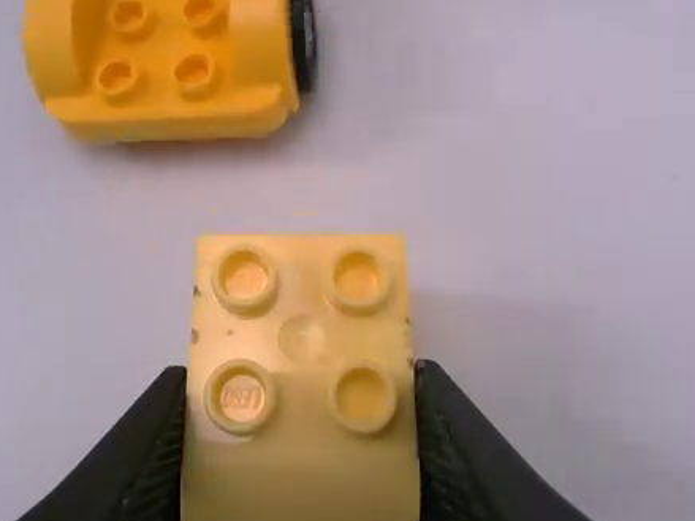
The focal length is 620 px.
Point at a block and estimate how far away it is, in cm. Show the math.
Location: (301, 410)
Endpoints: (187, 390), (412, 390)
Apparent size = 412 − 187 = 225 px
Actual size ≈ 3.1 cm
Distance from the camera = focal length × actual size ÷ apparent size = 620 × 3.1 ÷ 225 = 8.5 cm
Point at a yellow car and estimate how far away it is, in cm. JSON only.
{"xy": [174, 34], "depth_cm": 13.2}
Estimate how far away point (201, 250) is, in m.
0.09
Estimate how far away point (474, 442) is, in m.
0.07
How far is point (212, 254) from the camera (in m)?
0.09
